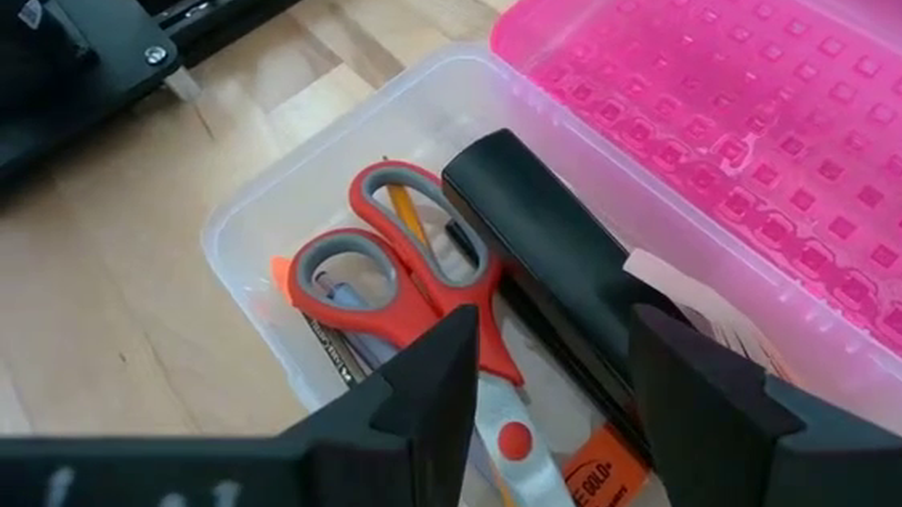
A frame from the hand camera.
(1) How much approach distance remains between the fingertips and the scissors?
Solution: Approximately 6.1 cm
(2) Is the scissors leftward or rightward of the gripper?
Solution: Left
